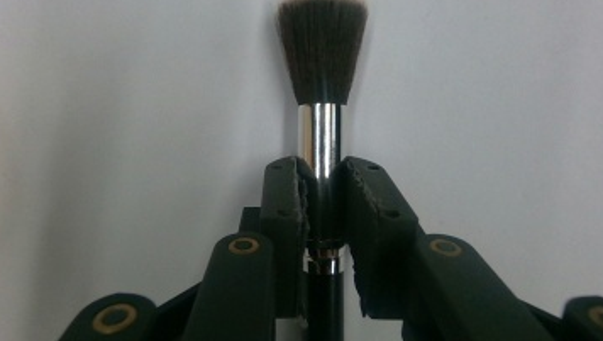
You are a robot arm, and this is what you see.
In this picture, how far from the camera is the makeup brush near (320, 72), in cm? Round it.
It's roughly 9 cm from the lens.
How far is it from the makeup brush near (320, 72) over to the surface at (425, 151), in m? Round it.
I'd say 0.05 m.
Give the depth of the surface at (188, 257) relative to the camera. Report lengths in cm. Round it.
The surface at (188, 257) sits about 11 cm away.
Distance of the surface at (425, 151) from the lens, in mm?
About 116 mm from the camera.
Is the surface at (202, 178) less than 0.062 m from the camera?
No.
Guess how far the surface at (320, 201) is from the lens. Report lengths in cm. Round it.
Somewhere near 9 cm.
